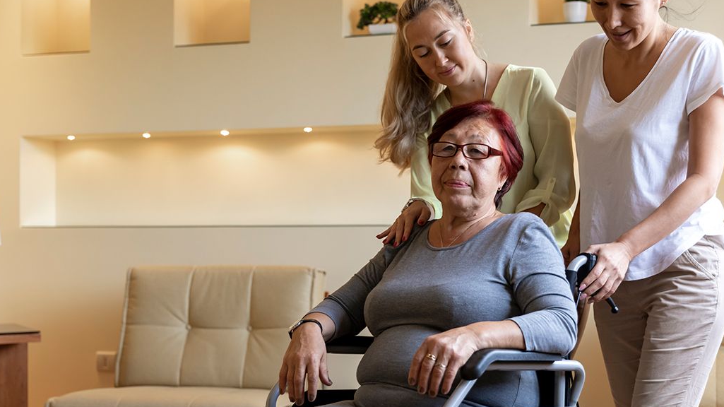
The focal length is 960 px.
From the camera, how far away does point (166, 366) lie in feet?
14.7

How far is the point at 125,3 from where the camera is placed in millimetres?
5268

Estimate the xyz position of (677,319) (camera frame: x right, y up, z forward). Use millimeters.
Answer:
(579, -213, 1743)

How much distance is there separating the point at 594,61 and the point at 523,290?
1.69ft

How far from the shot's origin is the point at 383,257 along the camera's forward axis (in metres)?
2.15

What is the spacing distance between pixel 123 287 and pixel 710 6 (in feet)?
10.9

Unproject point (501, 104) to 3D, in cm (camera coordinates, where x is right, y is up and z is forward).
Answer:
(32, 23, 220)

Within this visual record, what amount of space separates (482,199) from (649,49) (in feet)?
1.47

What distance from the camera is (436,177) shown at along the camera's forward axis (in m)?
2.01

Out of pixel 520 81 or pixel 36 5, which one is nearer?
pixel 520 81

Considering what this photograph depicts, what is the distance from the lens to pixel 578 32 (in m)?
4.41

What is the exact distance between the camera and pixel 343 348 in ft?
6.77

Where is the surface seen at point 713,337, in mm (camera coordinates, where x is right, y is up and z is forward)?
(651, -249, 1760)

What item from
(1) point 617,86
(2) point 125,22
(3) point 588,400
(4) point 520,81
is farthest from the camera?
(2) point 125,22

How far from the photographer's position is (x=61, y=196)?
571 cm

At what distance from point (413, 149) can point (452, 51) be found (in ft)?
0.85

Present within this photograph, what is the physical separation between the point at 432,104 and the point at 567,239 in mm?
485

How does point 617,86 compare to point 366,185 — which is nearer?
point 617,86

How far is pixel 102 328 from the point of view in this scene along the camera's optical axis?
5.29m

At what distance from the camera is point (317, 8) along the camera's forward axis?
4878 mm

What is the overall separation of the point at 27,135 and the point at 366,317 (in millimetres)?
3961

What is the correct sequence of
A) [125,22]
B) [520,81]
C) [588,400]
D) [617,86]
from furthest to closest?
1. [125,22]
2. [588,400]
3. [520,81]
4. [617,86]

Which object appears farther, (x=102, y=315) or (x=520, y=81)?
(x=102, y=315)
